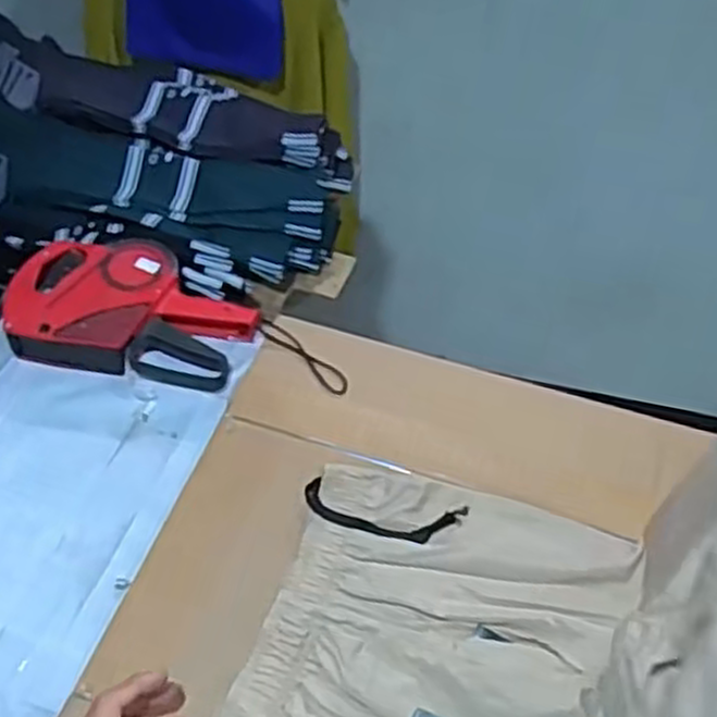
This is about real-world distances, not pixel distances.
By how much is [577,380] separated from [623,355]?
11.3 centimetres

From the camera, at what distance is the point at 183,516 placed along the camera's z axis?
67.7cm

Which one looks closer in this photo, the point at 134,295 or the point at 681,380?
the point at 134,295

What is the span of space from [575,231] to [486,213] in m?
0.182

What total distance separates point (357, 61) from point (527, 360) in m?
0.720

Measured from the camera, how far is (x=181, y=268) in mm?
848

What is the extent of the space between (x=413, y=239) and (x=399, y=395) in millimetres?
1158

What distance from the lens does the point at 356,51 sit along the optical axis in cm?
172.0

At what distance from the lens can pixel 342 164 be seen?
1.182m

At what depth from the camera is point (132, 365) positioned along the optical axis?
0.784 m

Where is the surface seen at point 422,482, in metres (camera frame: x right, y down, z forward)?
(0.050, 0.099, 0.683)

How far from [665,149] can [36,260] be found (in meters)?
1.282

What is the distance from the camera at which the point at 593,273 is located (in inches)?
70.94

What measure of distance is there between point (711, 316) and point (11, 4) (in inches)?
60.46

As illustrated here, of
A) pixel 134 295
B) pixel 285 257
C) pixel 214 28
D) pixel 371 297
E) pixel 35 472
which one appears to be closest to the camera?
pixel 35 472

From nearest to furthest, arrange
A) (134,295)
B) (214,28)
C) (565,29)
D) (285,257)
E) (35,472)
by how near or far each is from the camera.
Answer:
1. (35,472)
2. (134,295)
3. (285,257)
4. (214,28)
5. (565,29)

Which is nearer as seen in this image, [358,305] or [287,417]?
[287,417]

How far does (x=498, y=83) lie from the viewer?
5.569ft

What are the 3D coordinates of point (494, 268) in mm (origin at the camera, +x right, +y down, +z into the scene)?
(289, -192, 1862)

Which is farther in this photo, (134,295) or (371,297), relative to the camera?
(371,297)

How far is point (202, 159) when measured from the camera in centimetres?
106.4

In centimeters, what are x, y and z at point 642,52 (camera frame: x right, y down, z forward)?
(51.5, -55.6, 161.3)

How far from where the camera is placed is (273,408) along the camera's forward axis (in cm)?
74.4
